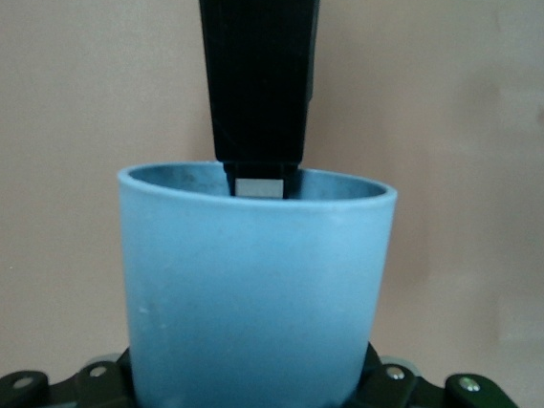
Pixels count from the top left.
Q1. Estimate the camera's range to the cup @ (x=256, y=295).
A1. 8.3 cm.

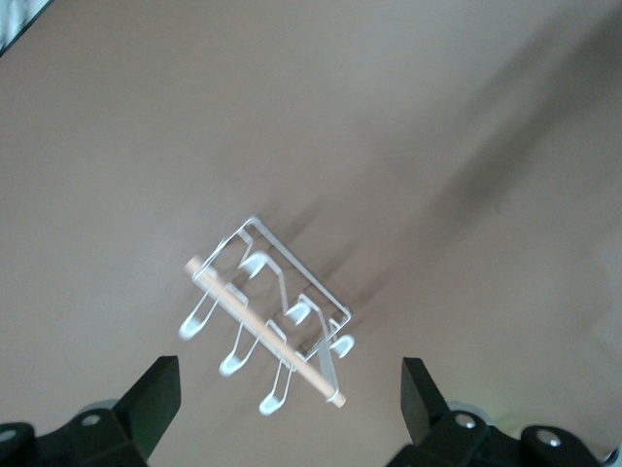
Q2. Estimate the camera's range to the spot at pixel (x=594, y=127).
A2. 61.3 cm.

